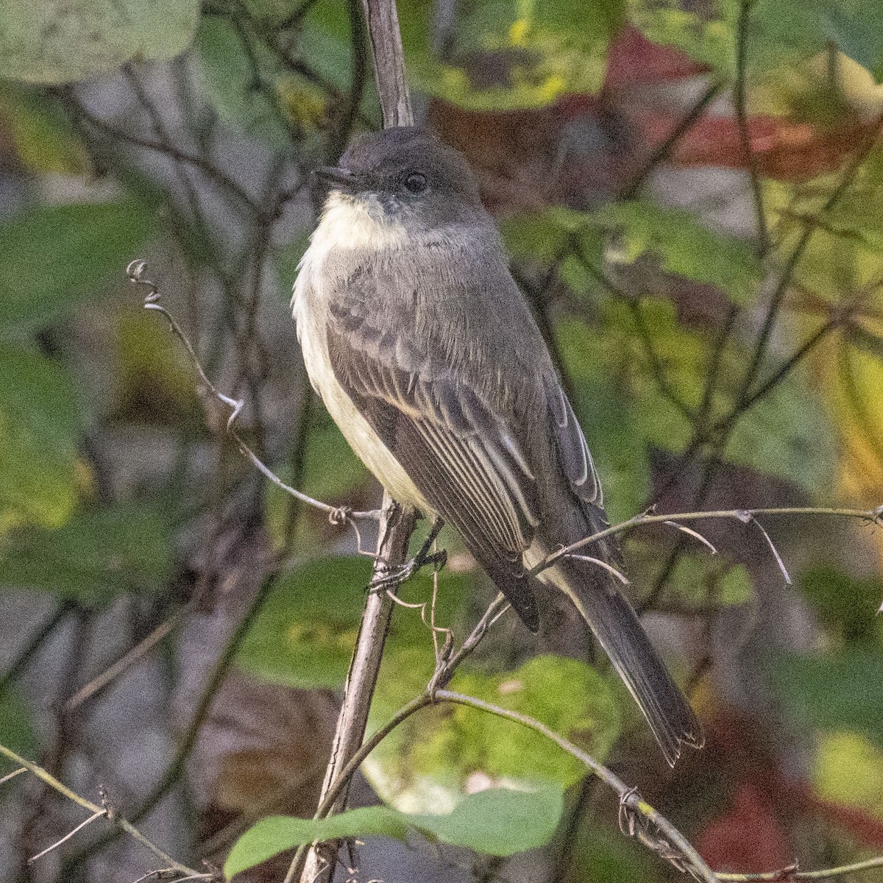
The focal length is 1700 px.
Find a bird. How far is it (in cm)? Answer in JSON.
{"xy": [463, 391], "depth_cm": 40.1}
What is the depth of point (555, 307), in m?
0.460
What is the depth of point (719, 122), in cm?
46.0
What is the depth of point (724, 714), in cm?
49.1
